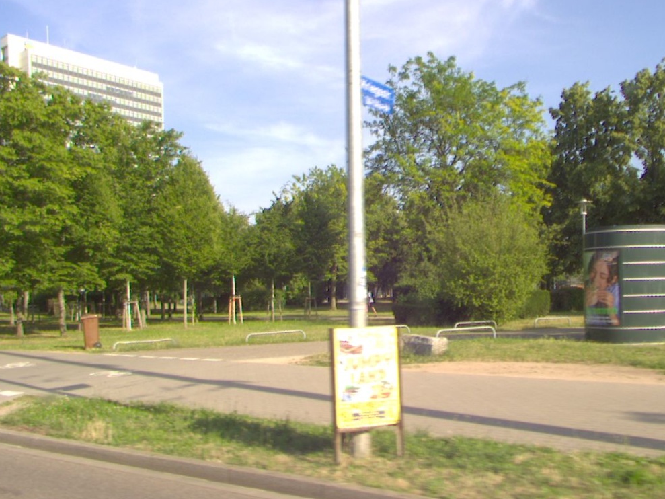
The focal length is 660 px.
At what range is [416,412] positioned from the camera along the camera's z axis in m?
7.97

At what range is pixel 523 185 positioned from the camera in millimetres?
29719

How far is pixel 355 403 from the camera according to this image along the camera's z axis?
575cm

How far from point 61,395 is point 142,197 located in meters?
22.0

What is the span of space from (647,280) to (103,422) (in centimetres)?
1237

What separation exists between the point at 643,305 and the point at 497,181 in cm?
1663

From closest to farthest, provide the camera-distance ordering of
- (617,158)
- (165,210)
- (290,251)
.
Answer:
(165,210)
(290,251)
(617,158)

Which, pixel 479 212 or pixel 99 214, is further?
pixel 479 212

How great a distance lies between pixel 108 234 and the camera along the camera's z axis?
24.1 m

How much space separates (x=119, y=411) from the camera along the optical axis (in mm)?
8799

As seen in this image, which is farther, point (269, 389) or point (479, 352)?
point (479, 352)

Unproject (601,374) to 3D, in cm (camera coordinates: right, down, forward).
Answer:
(447, 199, 1056)

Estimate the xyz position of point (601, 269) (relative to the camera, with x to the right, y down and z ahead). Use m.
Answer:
(6.41, 0.45, 15.32)

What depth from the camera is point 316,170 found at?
179 feet

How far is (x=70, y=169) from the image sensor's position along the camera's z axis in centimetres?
2671

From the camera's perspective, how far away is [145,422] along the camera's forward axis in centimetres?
806

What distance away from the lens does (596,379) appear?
9886mm

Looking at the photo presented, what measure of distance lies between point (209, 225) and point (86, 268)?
5846mm

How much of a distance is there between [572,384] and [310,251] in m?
25.8

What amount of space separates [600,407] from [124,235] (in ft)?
78.8

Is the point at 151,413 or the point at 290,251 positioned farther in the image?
the point at 290,251

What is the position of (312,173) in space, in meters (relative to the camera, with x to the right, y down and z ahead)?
(-1.54, -5.82, 53.62)

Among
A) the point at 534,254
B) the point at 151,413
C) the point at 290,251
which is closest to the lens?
the point at 151,413
